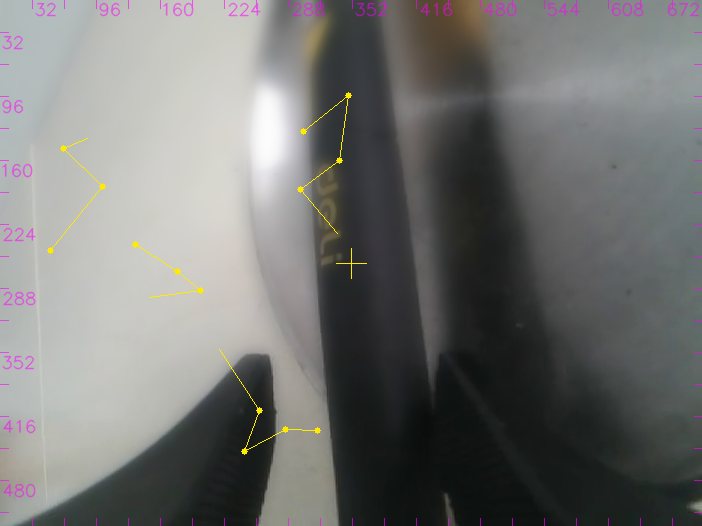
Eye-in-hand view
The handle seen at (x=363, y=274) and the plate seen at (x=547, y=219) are 47mm apart.
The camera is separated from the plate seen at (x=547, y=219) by 129mm.
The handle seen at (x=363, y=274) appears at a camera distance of 118mm.
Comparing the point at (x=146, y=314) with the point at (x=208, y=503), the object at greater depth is the point at (x=146, y=314).
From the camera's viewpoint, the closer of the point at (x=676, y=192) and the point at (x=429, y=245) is the point at (x=676, y=192).
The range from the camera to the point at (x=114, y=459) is 376mm.
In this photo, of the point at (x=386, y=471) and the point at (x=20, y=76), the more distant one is the point at (x=20, y=76).
